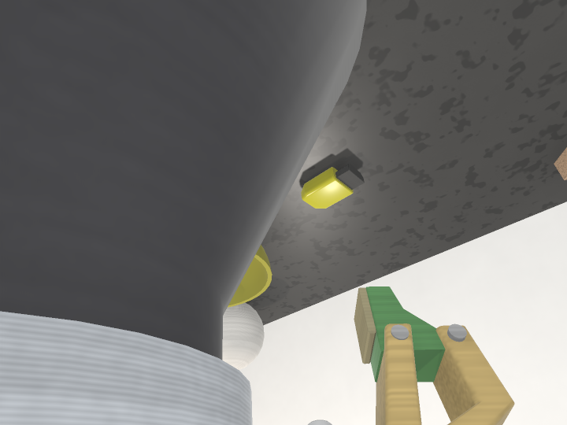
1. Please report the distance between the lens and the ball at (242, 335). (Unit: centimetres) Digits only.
36.5
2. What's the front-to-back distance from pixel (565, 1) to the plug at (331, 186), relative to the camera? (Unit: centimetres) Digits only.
7.6
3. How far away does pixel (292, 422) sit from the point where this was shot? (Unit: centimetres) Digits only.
81.0
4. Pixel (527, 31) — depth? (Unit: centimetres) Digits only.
19.5
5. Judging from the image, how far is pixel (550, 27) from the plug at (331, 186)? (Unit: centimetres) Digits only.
13.7
